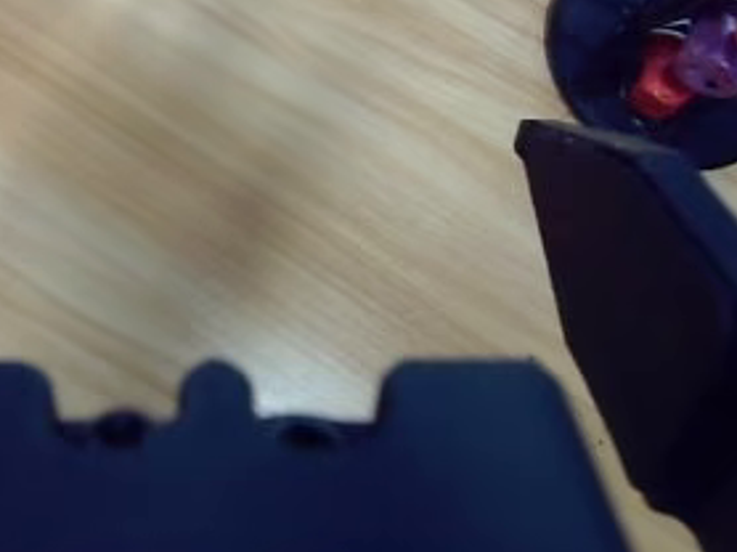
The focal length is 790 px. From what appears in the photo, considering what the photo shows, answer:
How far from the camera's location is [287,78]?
1.100 ft

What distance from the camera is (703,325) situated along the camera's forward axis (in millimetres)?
84

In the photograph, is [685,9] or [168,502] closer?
[168,502]

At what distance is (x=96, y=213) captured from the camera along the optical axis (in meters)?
0.311

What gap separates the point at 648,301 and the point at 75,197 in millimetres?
265

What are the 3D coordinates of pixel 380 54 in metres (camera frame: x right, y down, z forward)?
(0.006, -0.097, 0.346)

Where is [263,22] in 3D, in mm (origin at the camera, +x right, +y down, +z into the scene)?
(-44, -111, 335)

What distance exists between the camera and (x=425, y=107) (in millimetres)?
348

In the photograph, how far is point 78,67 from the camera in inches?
12.37

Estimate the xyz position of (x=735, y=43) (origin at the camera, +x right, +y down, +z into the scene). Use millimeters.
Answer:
(124, -80, 290)

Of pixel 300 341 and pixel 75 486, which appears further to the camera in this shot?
pixel 300 341

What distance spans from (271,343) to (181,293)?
4.2cm

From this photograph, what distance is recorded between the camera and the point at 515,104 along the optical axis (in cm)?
35.8

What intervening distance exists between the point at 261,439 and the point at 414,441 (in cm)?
1.0

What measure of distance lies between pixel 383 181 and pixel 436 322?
62 millimetres

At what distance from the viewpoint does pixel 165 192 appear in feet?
1.045

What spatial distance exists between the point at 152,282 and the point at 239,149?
2.64 inches

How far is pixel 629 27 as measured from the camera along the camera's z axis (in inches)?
13.89

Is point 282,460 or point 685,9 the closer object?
point 282,460

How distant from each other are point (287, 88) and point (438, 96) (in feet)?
0.218

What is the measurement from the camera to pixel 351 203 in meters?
0.337
